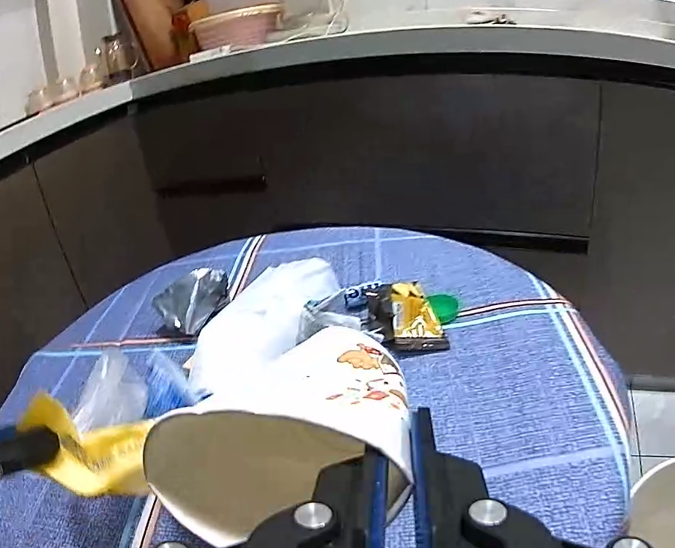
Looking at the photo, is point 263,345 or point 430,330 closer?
point 263,345

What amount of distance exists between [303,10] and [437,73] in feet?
2.15

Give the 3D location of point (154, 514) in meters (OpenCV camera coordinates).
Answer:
(-0.125, 0.152, 0.254)

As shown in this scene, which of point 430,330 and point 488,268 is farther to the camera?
point 488,268

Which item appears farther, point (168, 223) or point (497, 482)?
point (168, 223)

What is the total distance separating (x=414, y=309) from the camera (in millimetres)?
362

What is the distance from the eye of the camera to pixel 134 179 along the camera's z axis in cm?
107.1

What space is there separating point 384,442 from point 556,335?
0.29 m

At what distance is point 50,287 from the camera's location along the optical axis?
2.823 feet

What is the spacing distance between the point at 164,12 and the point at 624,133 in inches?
54.62

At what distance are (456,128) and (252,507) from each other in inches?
30.30

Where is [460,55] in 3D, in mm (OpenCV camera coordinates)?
(201, -383, 718)

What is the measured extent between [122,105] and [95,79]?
38.6cm

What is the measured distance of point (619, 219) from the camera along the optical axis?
742mm

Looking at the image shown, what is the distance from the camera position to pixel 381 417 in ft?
0.38

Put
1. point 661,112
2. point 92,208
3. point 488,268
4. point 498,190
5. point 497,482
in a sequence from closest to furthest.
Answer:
point 497,482
point 488,268
point 661,112
point 498,190
point 92,208

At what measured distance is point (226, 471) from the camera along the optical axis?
0.14 meters

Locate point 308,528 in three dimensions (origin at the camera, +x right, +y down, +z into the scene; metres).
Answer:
(-0.006, 0.045, 0.073)

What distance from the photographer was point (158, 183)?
111.9 cm

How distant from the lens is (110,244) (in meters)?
1.01

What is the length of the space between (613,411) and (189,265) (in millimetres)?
482

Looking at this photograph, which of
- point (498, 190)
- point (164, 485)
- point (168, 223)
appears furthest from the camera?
point (168, 223)

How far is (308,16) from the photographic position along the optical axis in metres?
1.16
